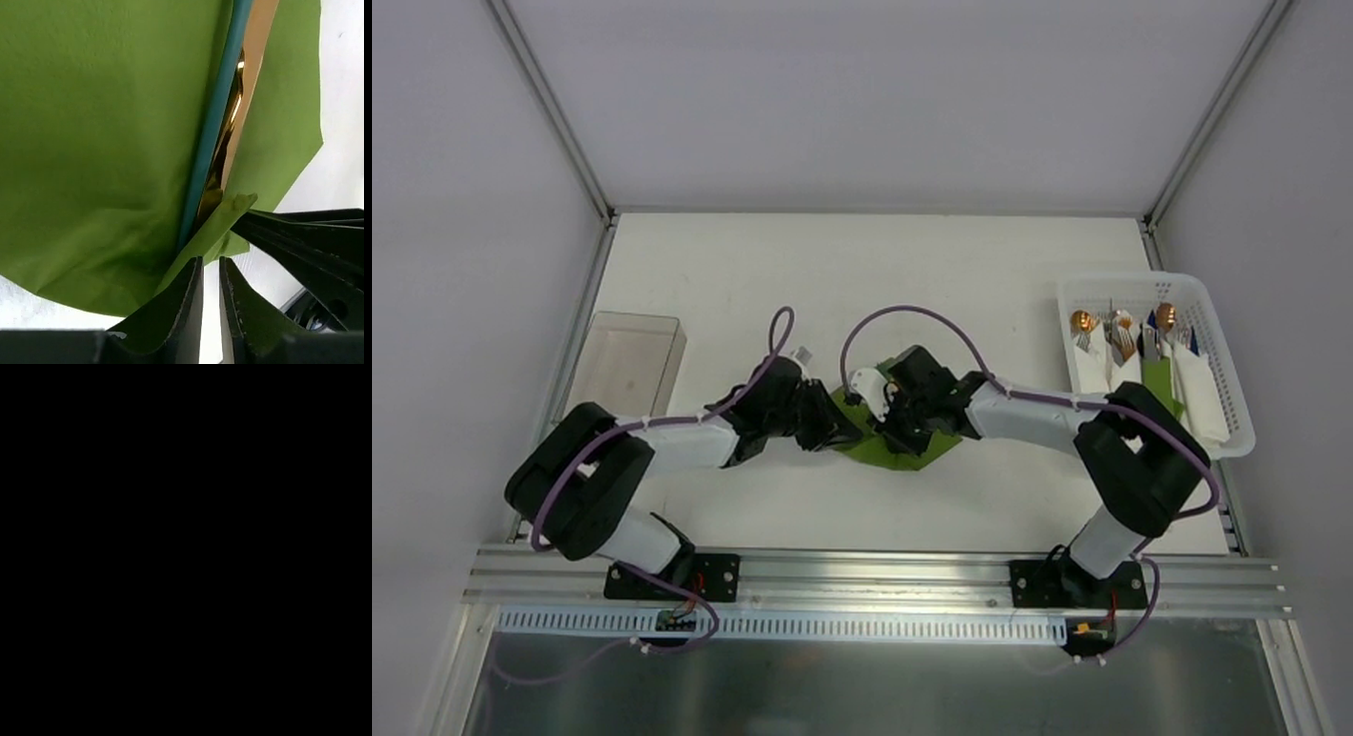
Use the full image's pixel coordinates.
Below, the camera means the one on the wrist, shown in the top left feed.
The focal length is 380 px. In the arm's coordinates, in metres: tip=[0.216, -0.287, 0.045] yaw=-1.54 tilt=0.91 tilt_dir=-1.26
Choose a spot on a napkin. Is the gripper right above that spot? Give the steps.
Napkin: pixel (50, 113)
Spot straight below the gripper: (150, 231)
Offset right in the picture ≈ -0.032 m
Offset up in the picture ≈ 0.065 m
Picture right, in the arm's axes = (cos(yaw), sin(yaw)) = (cos(-1.54), sin(-1.54)) = (0.031, -1.000)
Picture up, in the arm's axes = (-sin(yaw), cos(yaw)) = (1.000, 0.031)
Move = offset right * picture right + offset up * picture up = -0.032 * (0.031, -1.000) + 0.065 * (1.000, 0.031) = (0.064, 0.034) m
Goal = tip + move = (0.216, -0.287) + (0.064, 0.034) = (0.280, -0.253) m
Length of the move = sqrt(0.064^2 + 0.034^2) = 0.072 m
Lined up (within 0.02 m)? 0.072 >= 0.02, so no
